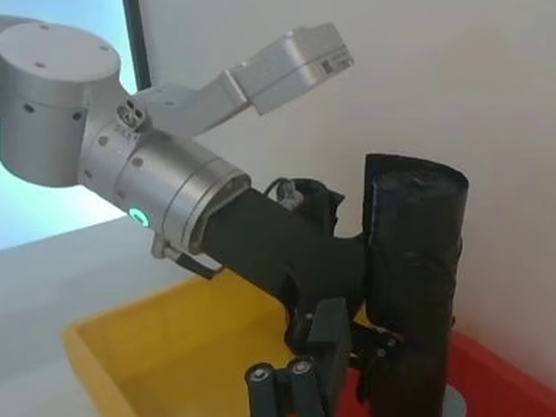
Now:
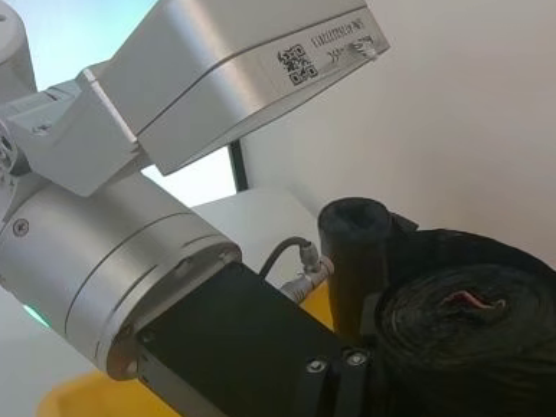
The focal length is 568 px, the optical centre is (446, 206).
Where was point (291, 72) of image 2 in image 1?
[326, 70]
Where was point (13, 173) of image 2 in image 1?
[137, 131]
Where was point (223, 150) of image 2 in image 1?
hidden
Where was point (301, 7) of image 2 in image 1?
[326, 46]
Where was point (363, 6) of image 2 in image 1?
[346, 46]
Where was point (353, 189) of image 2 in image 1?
hidden
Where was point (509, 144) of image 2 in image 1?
[404, 137]
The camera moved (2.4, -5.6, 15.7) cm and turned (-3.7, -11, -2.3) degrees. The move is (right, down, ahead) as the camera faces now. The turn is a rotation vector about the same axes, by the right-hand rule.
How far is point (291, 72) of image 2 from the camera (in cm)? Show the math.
Match in image 1: (326, 70)
Lens distortion: small
With the camera's turn undone = (326, 70) rotated by (3.7, 11, 2.3) degrees = (442, 31)
Disparity in x = 442 - 291 = 151 px
Pixels from centre = 442 - 446 = -4 px
Depth = (focal length * move right - pixels from centre * move ahead) / disparity = (568 * 2.4 - (-4) * 15.7) / 151 = (1363.2 - (-62.8)) / 151 = 1426 / 151 = 9.4 cm
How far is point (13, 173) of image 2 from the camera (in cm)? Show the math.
Match in image 1: (137, 131)
Lens distortion: too large to triangulate
Depth ≈ 16.5 cm
